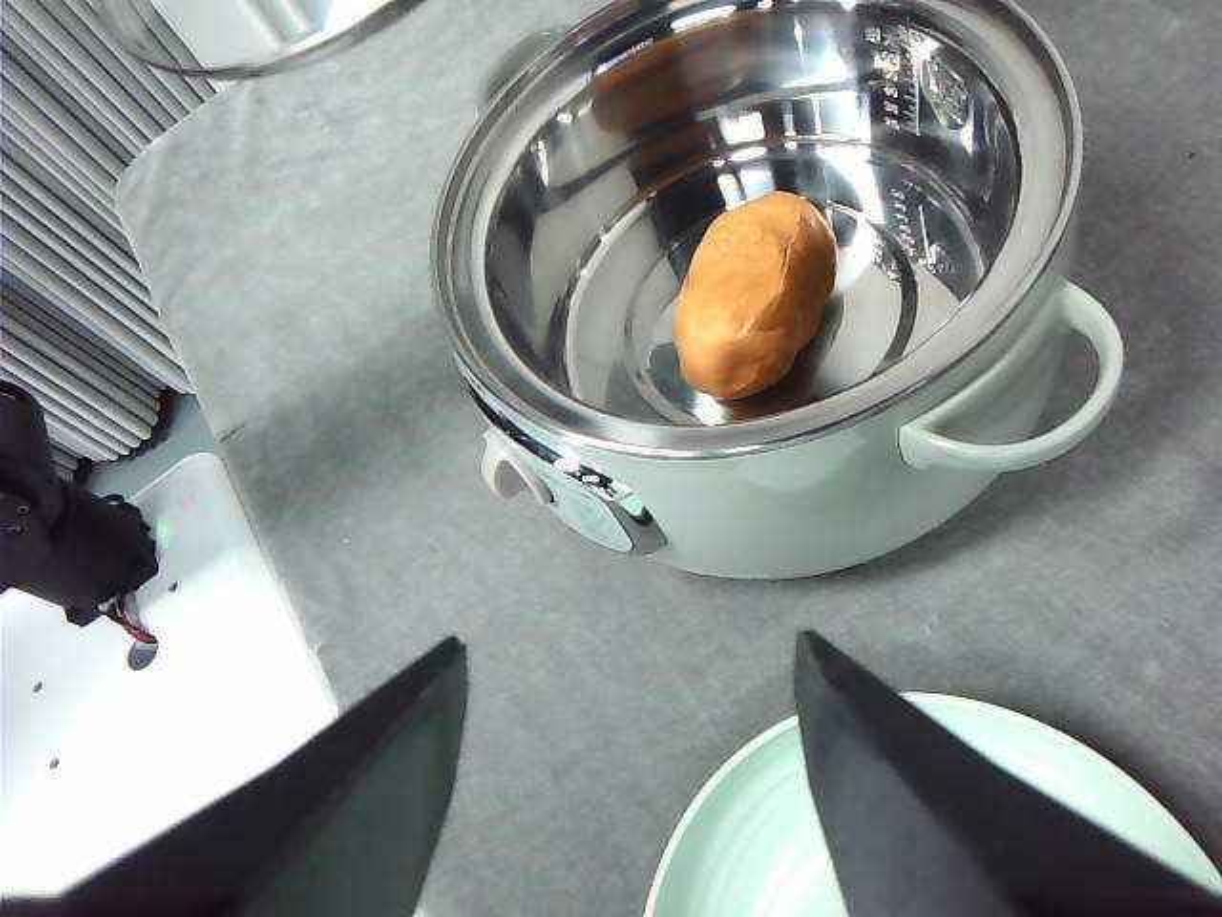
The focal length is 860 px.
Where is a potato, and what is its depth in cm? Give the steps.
Location: (760, 276)
Edge pixels: (715, 397), (792, 195)
Span in pixels = √((792 − 715)² + (397 − 195)²) = 216 px
True span ≈ 8.8 cm
Depth = focal length × true span ÷ span in pixels = 860 × 8.8 ÷ 216 = 35.0 cm
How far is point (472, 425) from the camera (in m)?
0.476
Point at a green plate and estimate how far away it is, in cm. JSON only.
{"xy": [745, 854], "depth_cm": 33.2}
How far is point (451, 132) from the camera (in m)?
0.595
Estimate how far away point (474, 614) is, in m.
0.424
